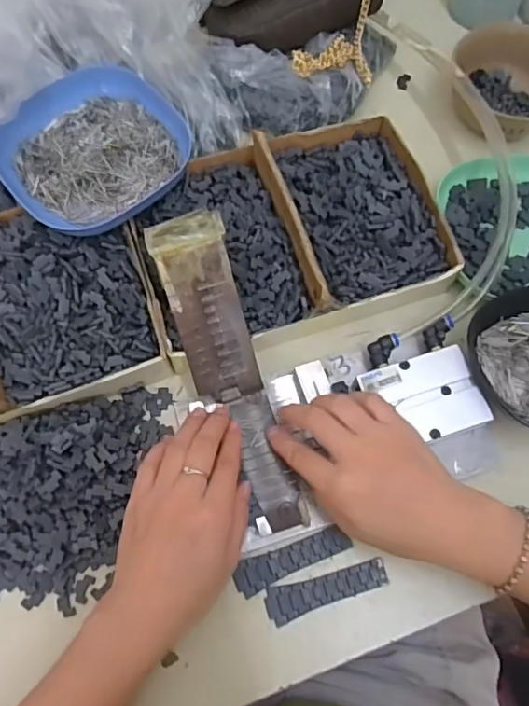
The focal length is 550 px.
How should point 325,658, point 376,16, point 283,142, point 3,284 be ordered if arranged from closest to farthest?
1. point 325,658
2. point 3,284
3. point 283,142
4. point 376,16

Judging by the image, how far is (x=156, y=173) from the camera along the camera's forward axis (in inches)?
17.51

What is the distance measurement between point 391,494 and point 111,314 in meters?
0.245

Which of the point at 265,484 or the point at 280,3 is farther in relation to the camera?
the point at 280,3

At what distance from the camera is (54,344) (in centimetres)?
40.7

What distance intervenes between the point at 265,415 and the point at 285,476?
0.151 ft

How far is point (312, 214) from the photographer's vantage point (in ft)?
1.471

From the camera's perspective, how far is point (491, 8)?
544 millimetres

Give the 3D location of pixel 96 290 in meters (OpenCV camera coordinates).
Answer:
(-0.131, -0.049, 0.427)

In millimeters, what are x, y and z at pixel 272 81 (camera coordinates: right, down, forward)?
(8, -253, 504)

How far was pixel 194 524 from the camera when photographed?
0.340 m

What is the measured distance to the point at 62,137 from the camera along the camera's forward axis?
448 millimetres

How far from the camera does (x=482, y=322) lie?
1.395 ft

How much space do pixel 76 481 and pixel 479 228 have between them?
0.385 metres

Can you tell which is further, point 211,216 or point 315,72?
point 315,72

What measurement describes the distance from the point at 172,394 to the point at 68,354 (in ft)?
0.274

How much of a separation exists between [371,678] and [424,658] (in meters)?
0.052

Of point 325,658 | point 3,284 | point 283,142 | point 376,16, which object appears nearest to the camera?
point 325,658

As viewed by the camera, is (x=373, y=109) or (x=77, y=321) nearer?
(x=77, y=321)

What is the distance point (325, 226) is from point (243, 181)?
3.13 inches

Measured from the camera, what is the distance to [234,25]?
0.490 meters

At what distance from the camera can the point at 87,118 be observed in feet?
1.482

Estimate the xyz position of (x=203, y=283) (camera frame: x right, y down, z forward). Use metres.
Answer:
(-0.043, -0.050, 0.391)
